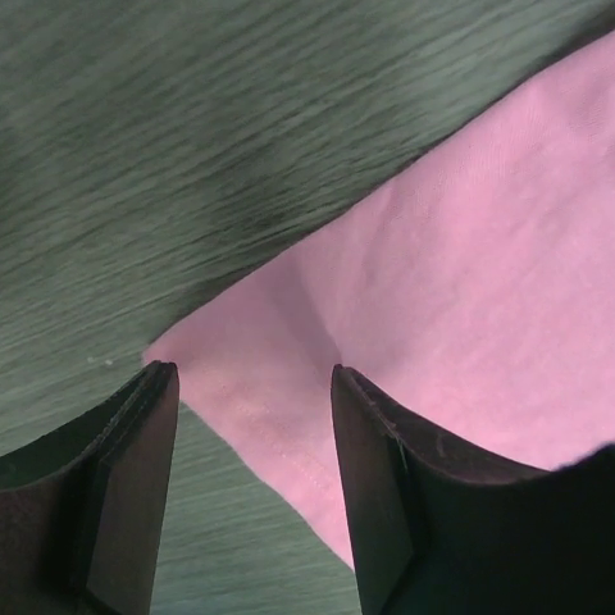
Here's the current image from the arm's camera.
my fingertips and the cloth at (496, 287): how far apart (centimeters)?
7.2 cm.
